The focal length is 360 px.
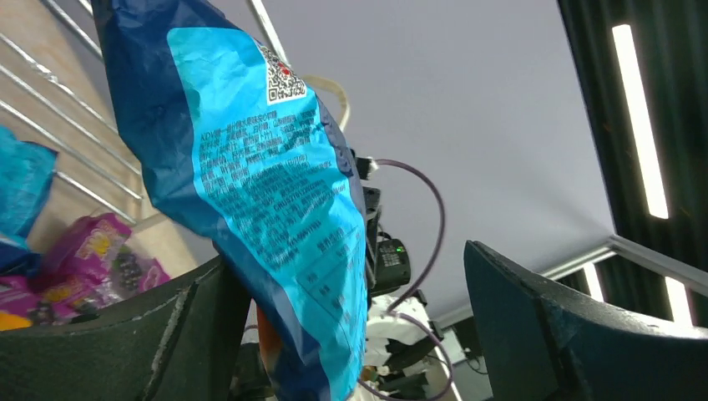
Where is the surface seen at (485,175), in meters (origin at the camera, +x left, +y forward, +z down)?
(-0.288, 0.829, -0.059)

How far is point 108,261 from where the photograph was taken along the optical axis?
0.432 m

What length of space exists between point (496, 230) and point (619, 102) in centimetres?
218.7

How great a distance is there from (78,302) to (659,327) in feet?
1.639

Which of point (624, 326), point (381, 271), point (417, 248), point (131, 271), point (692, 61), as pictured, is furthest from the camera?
point (692, 61)

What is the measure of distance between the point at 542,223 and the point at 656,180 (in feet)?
6.359

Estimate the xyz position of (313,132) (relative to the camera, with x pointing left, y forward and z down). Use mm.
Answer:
(14, 107, -20)

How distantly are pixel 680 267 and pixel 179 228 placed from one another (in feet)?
3.377

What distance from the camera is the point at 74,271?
0.387 m

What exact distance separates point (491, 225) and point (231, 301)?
32.49 inches

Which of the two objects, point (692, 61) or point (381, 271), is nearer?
point (381, 271)

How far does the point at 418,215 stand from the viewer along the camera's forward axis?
858 millimetres

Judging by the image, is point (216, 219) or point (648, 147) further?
point (648, 147)

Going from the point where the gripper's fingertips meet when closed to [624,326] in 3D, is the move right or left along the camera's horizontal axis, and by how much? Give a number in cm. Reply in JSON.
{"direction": "right", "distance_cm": 4.7}

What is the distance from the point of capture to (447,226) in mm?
859

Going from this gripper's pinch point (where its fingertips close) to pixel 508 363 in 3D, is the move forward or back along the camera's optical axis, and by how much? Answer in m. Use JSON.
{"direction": "back", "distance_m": 0.046}

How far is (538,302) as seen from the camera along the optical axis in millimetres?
87

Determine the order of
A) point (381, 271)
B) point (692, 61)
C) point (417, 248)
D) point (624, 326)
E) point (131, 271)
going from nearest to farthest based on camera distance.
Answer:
1. point (624, 326)
2. point (381, 271)
3. point (131, 271)
4. point (417, 248)
5. point (692, 61)

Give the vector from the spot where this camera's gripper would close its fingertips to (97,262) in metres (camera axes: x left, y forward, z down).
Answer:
(0.306, 0.265, 0.053)

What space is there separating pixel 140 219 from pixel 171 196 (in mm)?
616

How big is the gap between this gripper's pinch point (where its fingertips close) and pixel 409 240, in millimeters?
733

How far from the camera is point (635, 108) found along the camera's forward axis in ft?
7.223

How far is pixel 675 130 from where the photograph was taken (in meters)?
2.069

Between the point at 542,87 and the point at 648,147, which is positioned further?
the point at 648,147

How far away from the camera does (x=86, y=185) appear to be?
1.786 feet

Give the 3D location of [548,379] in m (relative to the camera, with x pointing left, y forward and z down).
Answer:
(-0.043, 0.082, 0.041)

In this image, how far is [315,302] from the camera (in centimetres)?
9.4
